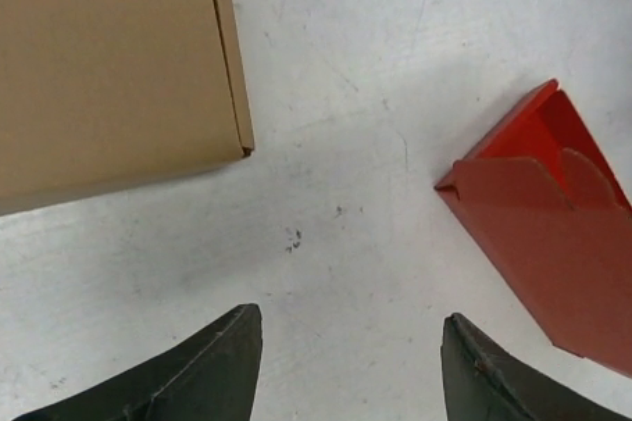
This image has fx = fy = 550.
The distance from the gripper fingertips to the brown box seen at (85, 75) is what (centimeters)? Number only.
Answer: 11.0
